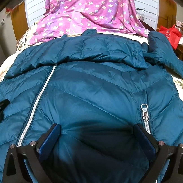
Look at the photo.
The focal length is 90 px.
Estimate depth: the white main zipper at x=36, y=102.
0.123 m

I need the depth offset of the point at x=57, y=108 relative to the point at x=162, y=142, please.
0.062 m

Determine whether the point at x=127, y=113 is positioned at a distance of less than 0.04 m from the camera. (Y/N)
N

Check which of the point at x=28, y=104 and the point at x=73, y=49 is farther from the camera.
the point at x=73, y=49

